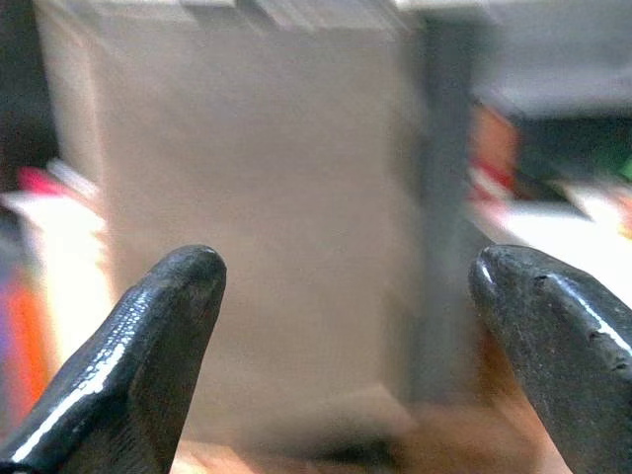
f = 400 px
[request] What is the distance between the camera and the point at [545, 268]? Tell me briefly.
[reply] Looking through the camera, the point at [545, 268] is about 80 millimeters away.
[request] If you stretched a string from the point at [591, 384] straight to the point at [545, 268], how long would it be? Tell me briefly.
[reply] The real-world distance between the point at [591, 384] and the point at [545, 268] is approximately 23 millimeters.
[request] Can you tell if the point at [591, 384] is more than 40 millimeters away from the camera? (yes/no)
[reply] yes
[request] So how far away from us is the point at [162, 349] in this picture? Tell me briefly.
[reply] The range from the camera to the point at [162, 349] is 65 millimeters.
